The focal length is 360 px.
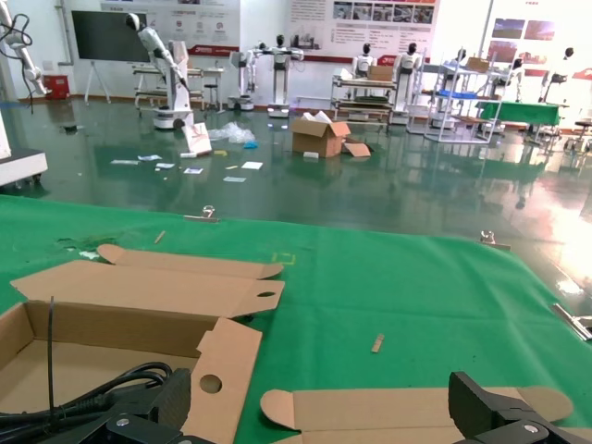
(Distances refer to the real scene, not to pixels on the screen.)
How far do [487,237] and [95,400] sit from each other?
0.70 meters

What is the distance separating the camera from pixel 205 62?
18.284ft

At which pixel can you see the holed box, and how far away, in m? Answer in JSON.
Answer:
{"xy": [217, 355], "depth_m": 0.335}

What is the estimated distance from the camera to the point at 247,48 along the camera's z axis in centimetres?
545.2

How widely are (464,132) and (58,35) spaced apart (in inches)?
244.53

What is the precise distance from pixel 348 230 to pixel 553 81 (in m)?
5.69

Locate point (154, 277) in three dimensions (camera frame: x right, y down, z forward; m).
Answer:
(-0.209, 0.077, 0.525)

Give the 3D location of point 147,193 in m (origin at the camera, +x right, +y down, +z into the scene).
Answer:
(-1.192, -0.242, 2.864)

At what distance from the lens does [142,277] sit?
1.709 feet

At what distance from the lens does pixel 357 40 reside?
5316 mm

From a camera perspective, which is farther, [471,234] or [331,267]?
[471,234]

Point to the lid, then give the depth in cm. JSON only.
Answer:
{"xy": [407, 407], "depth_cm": 35.4}

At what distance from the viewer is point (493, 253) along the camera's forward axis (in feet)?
2.20

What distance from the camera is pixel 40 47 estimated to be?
17.556 feet

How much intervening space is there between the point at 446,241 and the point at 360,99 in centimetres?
505.9

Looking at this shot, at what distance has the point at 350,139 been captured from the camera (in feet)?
15.39

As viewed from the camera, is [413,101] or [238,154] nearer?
[238,154]

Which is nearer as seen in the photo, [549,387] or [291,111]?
[549,387]

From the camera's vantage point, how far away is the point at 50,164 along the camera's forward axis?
333.4cm
